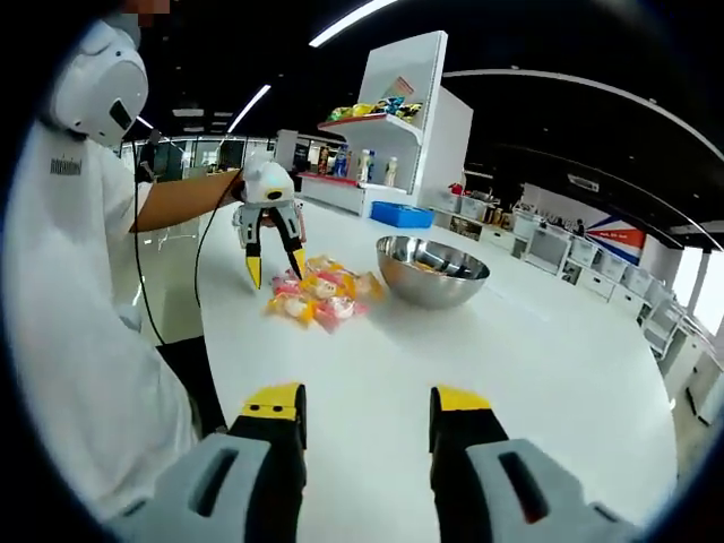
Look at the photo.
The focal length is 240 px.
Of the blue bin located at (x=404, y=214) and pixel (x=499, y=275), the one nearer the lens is pixel (x=499, y=275).
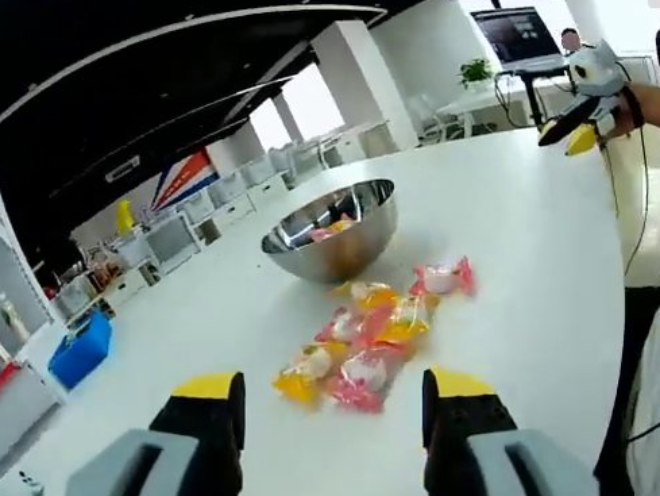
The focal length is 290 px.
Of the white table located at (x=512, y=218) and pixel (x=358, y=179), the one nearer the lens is the white table located at (x=512, y=218).
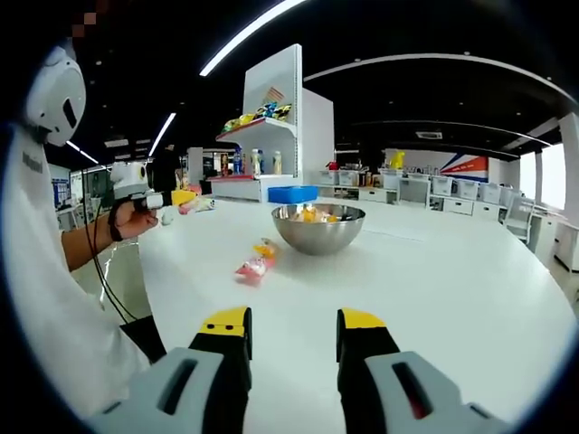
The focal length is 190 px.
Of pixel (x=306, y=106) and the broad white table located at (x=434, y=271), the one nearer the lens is the broad white table located at (x=434, y=271).
